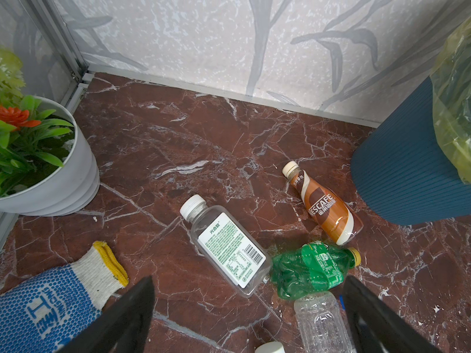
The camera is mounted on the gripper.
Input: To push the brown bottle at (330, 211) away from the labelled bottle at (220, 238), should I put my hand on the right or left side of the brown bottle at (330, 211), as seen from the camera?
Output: left
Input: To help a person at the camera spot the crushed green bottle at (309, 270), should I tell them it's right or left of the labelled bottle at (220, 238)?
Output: right
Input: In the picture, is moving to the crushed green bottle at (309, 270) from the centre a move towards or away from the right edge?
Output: towards
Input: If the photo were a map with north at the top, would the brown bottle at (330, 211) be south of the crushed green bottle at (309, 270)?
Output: no
